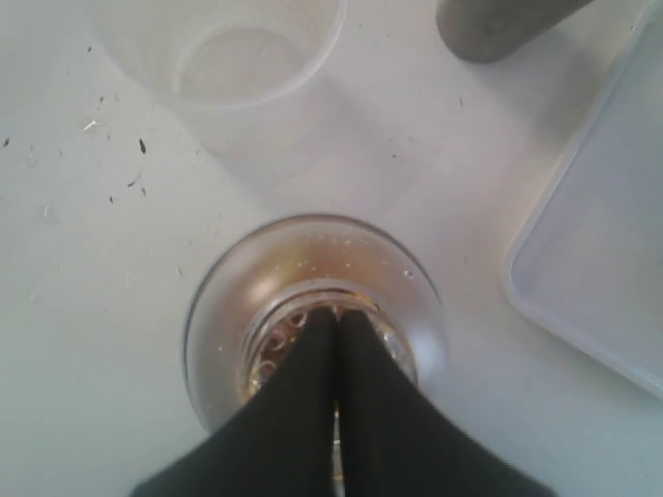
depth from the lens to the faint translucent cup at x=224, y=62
It's roughly 29.9 centimeters from the lens.
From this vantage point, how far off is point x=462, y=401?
Somewhere near 30.3 centimeters.
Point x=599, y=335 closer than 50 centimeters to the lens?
Yes
